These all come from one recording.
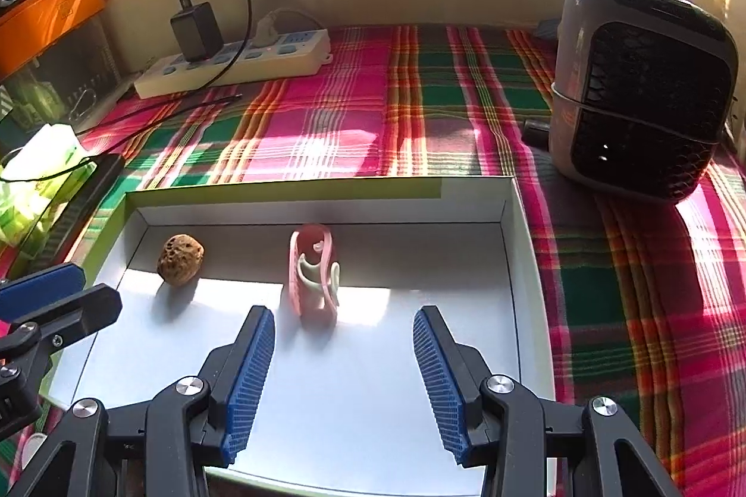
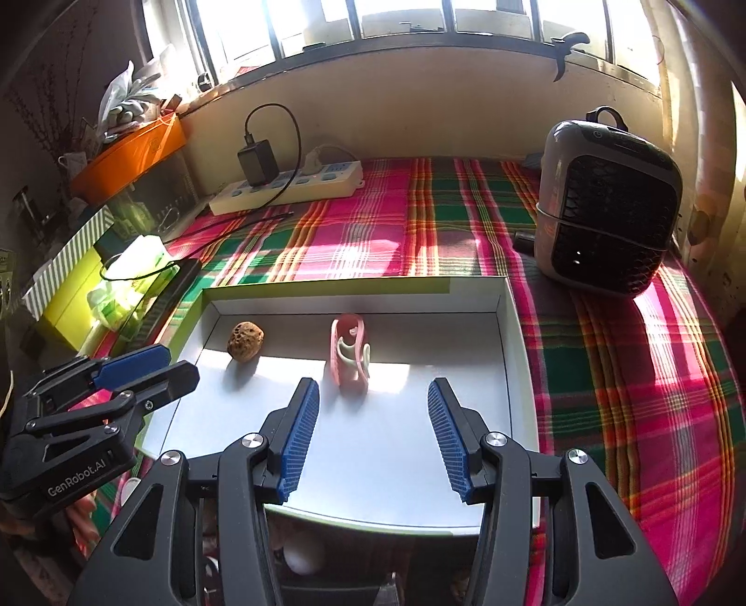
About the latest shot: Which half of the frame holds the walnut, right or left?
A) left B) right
A) left
